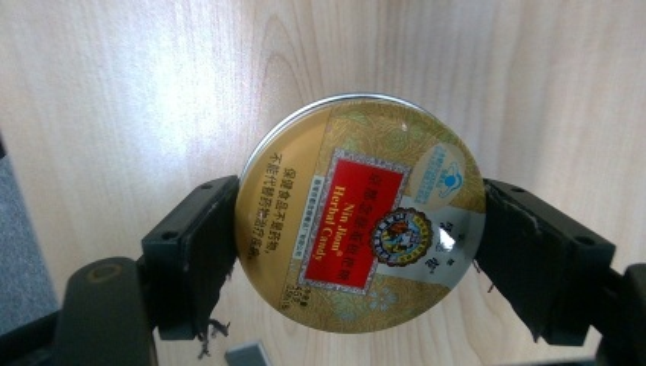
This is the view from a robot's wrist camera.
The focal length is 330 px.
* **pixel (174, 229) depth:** 7.0 centimeters
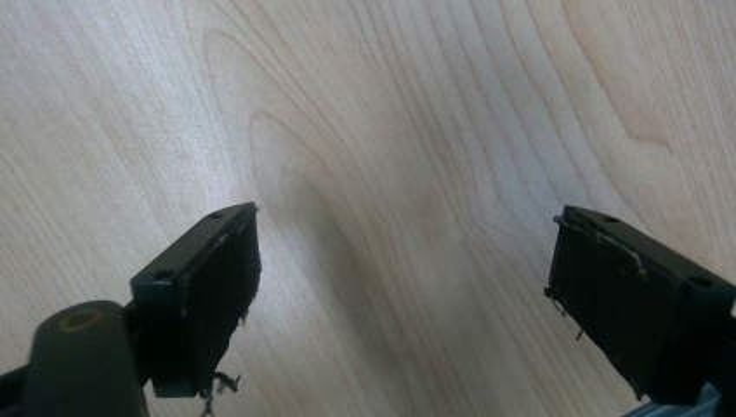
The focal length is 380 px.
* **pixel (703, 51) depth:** 13.3 centimeters
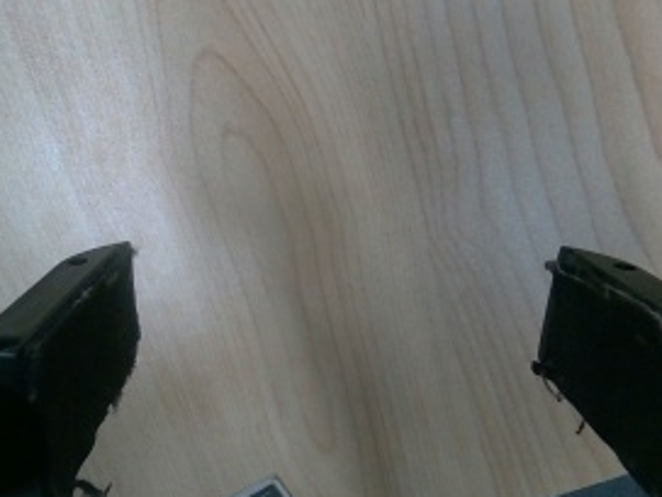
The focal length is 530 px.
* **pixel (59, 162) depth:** 13.9 centimeters
